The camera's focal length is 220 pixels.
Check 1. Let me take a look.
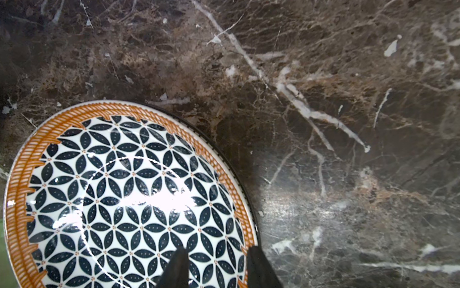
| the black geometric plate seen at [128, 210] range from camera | 7.6 inches |
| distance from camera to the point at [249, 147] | 7.3 inches |
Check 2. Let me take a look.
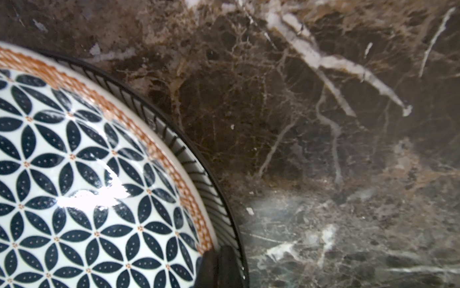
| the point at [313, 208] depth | 5.2 inches |
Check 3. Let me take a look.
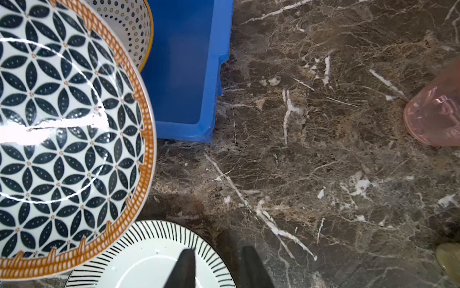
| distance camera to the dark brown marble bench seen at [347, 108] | 11.5 inches |
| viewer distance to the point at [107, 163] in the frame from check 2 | 4.6 inches |
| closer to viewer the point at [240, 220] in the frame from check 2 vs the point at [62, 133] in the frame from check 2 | the point at [62, 133] in the frame from check 2 |
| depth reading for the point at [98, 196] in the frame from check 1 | 7.6 inches |
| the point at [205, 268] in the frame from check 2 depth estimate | 3.2 inches |
